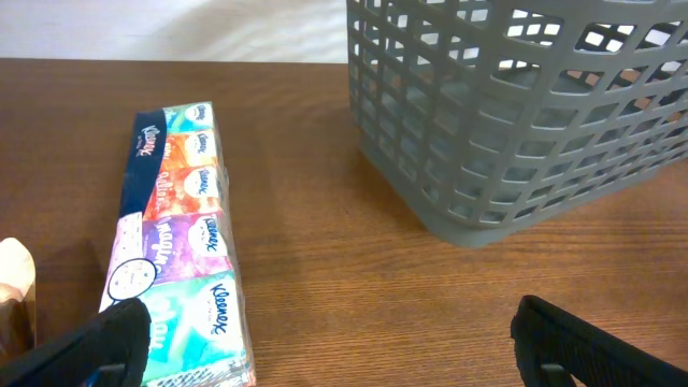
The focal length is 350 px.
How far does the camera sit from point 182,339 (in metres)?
0.18

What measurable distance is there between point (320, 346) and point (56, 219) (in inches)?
10.04

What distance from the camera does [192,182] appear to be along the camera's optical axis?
0.26 m

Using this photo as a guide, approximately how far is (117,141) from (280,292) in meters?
0.27

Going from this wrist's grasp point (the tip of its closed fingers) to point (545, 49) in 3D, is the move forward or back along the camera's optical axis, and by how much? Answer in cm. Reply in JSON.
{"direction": "forward", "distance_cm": 7.1}

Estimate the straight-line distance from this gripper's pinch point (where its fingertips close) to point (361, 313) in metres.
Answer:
0.17

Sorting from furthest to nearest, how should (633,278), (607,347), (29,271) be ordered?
(633,278), (29,271), (607,347)

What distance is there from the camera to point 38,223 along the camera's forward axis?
0.29 metres

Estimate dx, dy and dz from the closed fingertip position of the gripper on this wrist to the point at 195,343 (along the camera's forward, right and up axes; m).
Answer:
(0.081, -0.075, -0.042)

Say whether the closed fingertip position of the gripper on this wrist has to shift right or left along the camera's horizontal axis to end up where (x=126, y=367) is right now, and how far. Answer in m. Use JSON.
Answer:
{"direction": "left", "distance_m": 0.049}

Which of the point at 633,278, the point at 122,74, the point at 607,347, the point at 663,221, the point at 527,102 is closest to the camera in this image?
the point at 607,347

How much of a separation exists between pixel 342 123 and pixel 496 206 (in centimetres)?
24.6

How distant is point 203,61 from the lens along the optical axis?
0.56m

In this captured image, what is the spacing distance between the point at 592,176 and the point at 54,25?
0.70 metres

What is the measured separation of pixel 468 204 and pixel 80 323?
0.28 m

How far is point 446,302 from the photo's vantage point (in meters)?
0.27

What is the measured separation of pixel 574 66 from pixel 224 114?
1.268 ft

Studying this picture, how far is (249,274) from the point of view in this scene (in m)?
0.27

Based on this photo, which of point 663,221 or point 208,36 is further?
point 208,36

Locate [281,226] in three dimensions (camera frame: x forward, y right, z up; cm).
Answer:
(31.2, -5.7, -2.9)

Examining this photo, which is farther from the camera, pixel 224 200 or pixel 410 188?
pixel 410 188

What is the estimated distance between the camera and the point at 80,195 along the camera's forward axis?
1.057ft

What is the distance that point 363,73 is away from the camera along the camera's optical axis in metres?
0.31

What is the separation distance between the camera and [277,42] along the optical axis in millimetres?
560

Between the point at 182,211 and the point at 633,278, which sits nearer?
the point at 182,211

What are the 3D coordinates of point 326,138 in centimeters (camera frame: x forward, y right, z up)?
(42.0, -2.3, 6.7)

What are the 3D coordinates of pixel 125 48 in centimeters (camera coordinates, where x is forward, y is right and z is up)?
(53.6, -34.2, 22.6)
